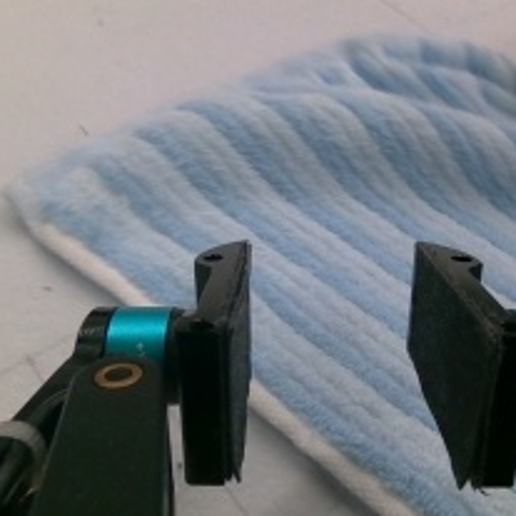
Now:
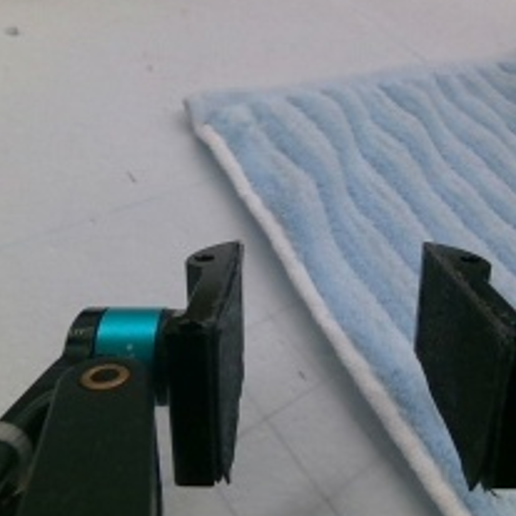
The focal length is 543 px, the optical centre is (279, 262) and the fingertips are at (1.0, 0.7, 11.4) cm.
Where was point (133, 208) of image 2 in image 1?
[86, 161]
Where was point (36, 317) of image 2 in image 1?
out of view
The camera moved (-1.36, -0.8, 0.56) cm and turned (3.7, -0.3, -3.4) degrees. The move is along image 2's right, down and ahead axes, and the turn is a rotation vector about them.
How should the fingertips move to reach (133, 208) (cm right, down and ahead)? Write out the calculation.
Same point in image 1: (86, 161)
Lens distortion: small
Without the rotation = (86, 161) rotated by (-3.7, 0.3, 3.4) degrees = (96, 186)
Parallax in x = 96 − 133 = -37 px
Pixels from centre = 96 − 279 = -183 px
Depth = (focal length × move right − pixels from centre × move ahead) / parallax = (543 × (-1.36) − (-183) × 0.56) / (-37) = (-738.48 − (-102.48)) / (-37) = -636 / (-37) = 17.2 cm
Right of the camera = (x − centre x) × depth / focal length = (133 − 279) × 17.2 / 543 = -4.6 cm
Down from the camera = (y − centre y) × depth / focal length = (208 − 262) × 17.2 / 543 = -1.7 cm
From the fingertips = (right, down, depth) − fingertips = (-4.6, -1.7, 17.2) − (1.0, 0.7, 11.4) = (-5.6, -2.4, 5.8) cm
Is that point where the fingertips would close? no
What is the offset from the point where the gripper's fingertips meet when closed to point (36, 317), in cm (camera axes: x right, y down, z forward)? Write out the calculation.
Same point in image 1: out of view, so can't triangulate
Estimated depth ≈ 13.9 cm
Right of the camera = (x − centre x) × depth / focal length = (36 − 279) × 13.9 / 543 = -6.2 cm
Down from the camera = (y − centre y) × depth / focal length = (317 − 262) × 13.9 / 543 = 1.4 cm
From the fingertips = (right, down, depth) − fingertips = (-6.2, 1.4, 13.9) − (1.0, 0.7, 11.4) = (-7.2, 0.7, 2.5) cm
Is that point where the fingertips would close? no
